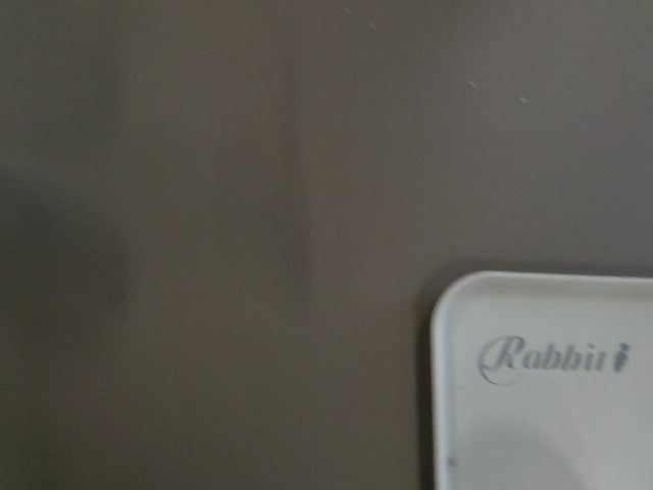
> From where this photo was taken, how far away is the point at (489,348)?
[a] 0.159 metres
[b] 0.259 metres
[b] 0.259 metres
> If I'm looking through this camera, how far away is the point at (311,44)?
[a] 0.535 metres
[b] 0.268 metres
[b] 0.268 metres
> please estimate depth for the point at (78,365)
[a] 0.255 metres
[b] 0.125 metres
[a] 0.255 metres
> Distance of the point at (108,188) from the lens?
[a] 0.682 metres
[b] 0.421 metres
[c] 0.260 metres
[c] 0.260 metres
> Straight-line distance, the point at (644,415) to the point at (311,44)?
[a] 1.231 metres
[b] 0.585 metres
[c] 0.278 metres
[d] 0.132 metres
[c] 0.278 metres
> What's the camera depth reading for the point at (19,117)?
[a] 0.261 metres
[b] 0.163 metres
[a] 0.261 metres
